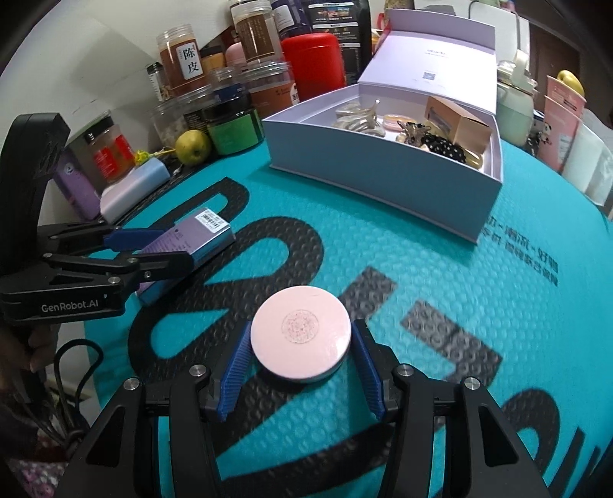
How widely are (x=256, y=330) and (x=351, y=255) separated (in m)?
0.082

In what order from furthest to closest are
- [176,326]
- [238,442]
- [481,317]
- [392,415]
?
[176,326] → [481,317] → [238,442] → [392,415]

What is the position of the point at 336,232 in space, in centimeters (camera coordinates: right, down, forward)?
(2.6, -2.2, 17.4)

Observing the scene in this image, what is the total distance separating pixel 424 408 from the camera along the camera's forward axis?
54 mm

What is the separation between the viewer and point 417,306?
0.128m

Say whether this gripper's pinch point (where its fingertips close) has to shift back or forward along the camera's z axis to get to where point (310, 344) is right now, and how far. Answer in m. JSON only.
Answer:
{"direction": "back", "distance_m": 0.025}

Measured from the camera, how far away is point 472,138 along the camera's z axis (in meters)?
0.173

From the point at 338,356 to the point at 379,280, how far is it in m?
0.063

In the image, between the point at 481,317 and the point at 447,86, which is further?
the point at 447,86

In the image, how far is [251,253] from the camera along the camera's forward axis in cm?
17.4

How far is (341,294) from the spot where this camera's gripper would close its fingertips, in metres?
0.032

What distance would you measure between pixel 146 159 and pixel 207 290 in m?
0.294

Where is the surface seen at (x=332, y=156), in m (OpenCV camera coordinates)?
(0.027, -0.091, 0.187)

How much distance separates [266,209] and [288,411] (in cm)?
16.0

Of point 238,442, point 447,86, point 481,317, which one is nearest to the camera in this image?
point 238,442

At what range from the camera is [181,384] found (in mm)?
65

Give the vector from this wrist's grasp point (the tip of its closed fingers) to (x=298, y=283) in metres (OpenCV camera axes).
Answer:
(-0.003, -0.022, 0.023)

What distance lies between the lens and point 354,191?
0.655 feet

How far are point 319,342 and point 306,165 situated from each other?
171 millimetres

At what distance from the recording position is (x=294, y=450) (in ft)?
0.295

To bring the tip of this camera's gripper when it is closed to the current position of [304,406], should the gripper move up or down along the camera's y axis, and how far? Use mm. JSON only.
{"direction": "down", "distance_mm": 37}

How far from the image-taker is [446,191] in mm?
141

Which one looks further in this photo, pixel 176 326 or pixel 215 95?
pixel 215 95

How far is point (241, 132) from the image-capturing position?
0.268m

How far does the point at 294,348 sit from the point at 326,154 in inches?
6.33

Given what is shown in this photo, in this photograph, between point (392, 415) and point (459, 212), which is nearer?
point (392, 415)

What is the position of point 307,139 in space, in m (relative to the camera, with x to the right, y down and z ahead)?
(0.005, -0.109, 0.190)
